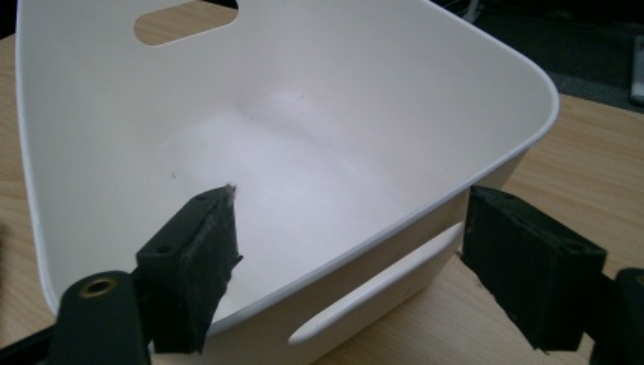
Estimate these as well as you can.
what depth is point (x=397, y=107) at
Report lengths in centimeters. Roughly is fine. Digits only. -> 24
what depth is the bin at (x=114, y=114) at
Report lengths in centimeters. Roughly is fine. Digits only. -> 27
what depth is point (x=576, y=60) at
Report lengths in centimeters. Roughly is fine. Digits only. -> 152
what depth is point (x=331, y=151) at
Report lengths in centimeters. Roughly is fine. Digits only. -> 30
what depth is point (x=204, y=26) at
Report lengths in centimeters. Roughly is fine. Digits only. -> 47
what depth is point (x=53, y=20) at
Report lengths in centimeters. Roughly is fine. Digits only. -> 22
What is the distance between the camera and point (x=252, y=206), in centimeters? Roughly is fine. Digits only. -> 27
